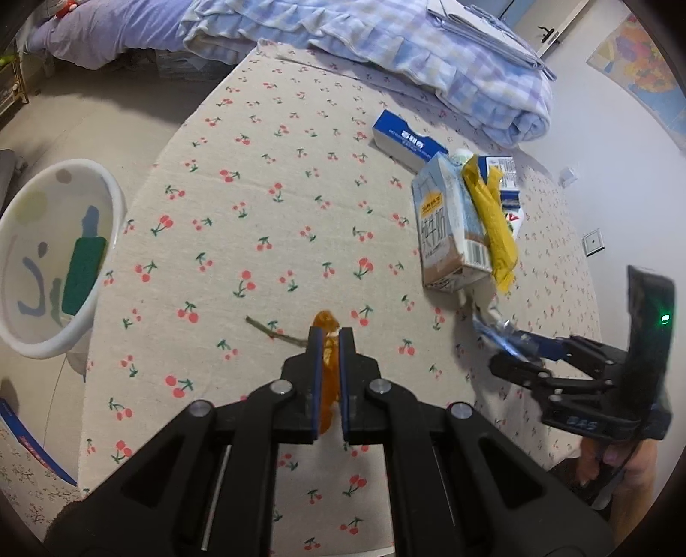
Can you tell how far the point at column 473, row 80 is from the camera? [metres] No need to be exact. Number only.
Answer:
0.28
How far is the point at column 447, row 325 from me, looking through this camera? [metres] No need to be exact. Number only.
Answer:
0.20
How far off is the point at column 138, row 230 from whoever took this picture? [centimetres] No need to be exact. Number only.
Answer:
15
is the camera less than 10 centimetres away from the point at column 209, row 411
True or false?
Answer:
true
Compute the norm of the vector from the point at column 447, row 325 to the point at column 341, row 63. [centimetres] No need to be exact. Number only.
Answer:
38
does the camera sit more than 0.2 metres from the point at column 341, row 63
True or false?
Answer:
true
